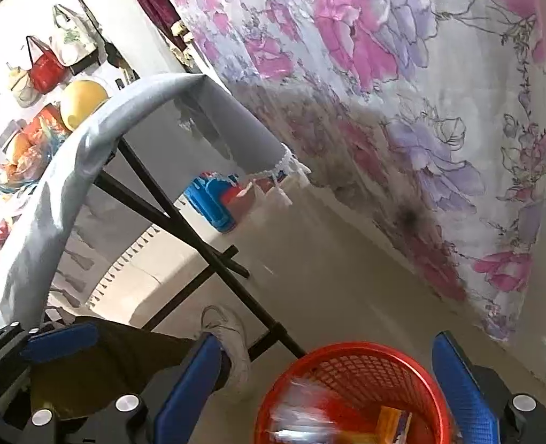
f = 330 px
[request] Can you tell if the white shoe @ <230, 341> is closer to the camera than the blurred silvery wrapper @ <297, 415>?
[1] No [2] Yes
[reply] 1
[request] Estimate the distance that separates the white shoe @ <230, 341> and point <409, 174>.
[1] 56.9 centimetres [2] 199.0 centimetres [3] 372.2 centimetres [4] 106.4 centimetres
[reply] 1
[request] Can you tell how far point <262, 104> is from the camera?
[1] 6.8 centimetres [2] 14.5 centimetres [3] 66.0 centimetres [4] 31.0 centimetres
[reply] 3
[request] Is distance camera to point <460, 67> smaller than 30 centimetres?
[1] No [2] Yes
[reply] 2
